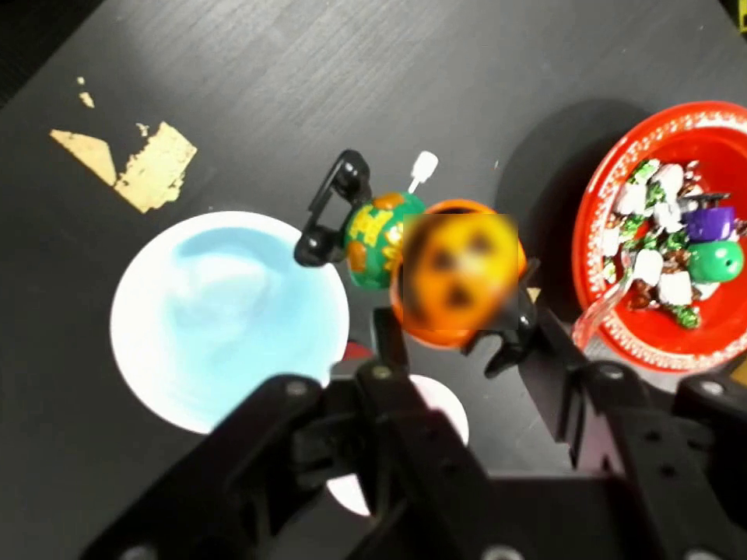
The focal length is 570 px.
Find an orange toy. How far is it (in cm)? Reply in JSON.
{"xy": [463, 263], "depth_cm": 14.4}
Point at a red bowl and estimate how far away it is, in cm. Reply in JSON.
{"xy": [709, 131], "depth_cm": 35.8}
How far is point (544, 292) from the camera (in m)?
0.402
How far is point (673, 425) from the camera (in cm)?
10.1
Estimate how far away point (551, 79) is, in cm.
37.5
